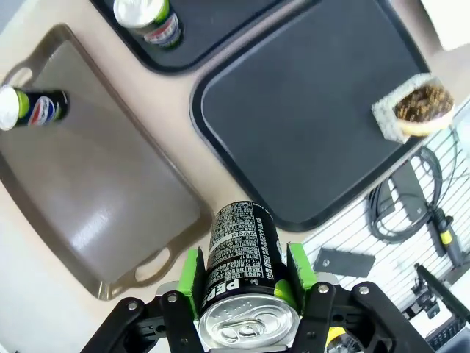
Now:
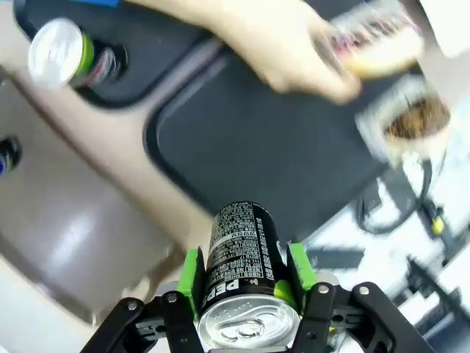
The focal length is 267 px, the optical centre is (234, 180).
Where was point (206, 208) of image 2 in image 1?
[237, 177]
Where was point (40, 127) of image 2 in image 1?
[94, 88]
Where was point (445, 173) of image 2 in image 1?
[454, 186]
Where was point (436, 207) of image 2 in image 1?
[445, 218]
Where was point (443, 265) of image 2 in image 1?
[451, 282]
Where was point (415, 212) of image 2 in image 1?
[425, 223]
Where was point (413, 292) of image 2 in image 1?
[420, 307]
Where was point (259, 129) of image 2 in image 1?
[290, 109]
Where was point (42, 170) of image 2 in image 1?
[86, 128]
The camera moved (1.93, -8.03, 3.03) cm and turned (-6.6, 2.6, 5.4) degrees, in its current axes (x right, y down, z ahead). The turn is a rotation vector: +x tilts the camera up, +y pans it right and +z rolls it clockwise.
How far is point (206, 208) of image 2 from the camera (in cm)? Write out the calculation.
Match in image 1: (237, 177)
Lens distortion: small
Without the rotation = (237, 177) rotated by (6.6, -2.6, -5.4) degrees = (223, 146)
Shift in y = 146 - 208 = -62 px
Pixels from centre = 146 - 180 = -34 px
Depth = (focal length * move down - pixels from centre * move ahead) / shift = (267 * (-8.03) - (-34) * 3.03) / (-62) = (-2144.01 - (-103.02)) / (-62) = -2040.99 / (-62) = 32.9 cm
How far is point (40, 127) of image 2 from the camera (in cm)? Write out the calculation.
Match in image 1: (94, 88)
Lens distortion: too large to triangulate
Depth ≈ 27.3 cm
